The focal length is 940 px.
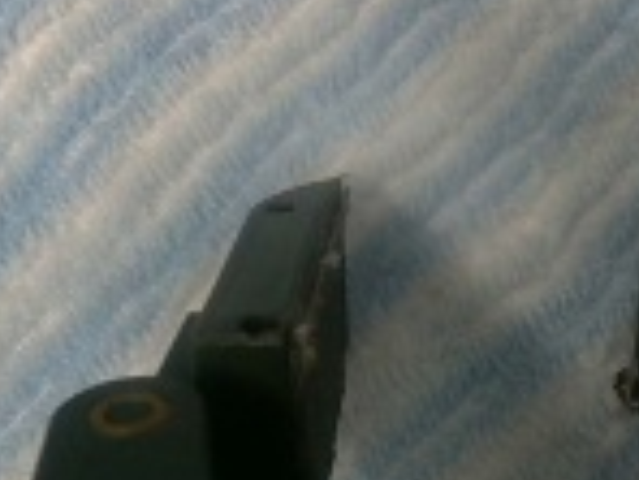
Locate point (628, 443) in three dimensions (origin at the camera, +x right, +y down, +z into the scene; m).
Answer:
(0.034, 0.023, 0.102)

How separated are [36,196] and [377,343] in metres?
0.051

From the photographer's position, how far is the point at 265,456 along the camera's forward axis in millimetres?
75

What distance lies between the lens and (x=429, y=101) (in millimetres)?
118

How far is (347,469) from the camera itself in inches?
4.34

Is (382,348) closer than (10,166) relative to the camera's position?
Yes

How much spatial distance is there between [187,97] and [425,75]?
31 mm

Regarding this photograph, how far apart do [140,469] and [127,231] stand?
62 mm

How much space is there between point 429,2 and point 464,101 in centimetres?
1.4

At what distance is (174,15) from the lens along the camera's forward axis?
126 millimetres

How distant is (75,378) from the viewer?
0.120m

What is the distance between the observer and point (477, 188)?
116 mm

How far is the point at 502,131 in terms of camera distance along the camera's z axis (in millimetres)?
116

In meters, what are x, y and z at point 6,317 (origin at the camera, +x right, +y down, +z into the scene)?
(-0.040, 0.010, 0.125)

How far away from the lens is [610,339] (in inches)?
3.95

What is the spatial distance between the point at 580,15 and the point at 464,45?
0.050 feet

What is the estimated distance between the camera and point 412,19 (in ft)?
0.394

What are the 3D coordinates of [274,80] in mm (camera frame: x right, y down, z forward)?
(-6, -21, 122)

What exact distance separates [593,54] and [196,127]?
52mm
